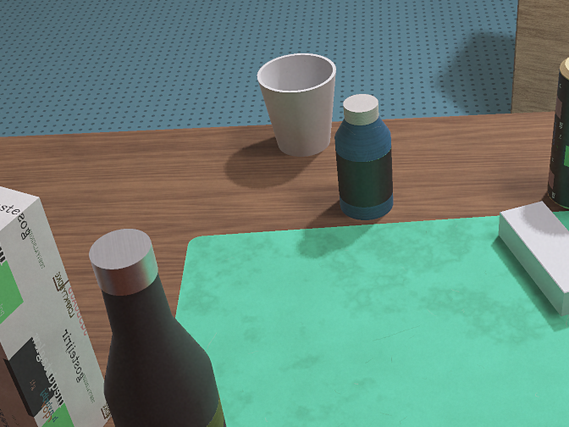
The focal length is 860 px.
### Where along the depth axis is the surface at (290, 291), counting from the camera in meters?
Approximately 0.716m.

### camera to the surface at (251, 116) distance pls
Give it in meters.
It's roughly 2.651m from the lens.

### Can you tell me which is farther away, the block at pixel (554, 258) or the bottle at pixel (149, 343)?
The block is the more distant one.

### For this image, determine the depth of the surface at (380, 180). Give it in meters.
Somewhere near 0.757m.

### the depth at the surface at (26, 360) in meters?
Close to 0.535m.

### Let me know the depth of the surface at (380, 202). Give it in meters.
Around 0.771m.

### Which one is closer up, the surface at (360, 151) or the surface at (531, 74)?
The surface at (360, 151) is in front.

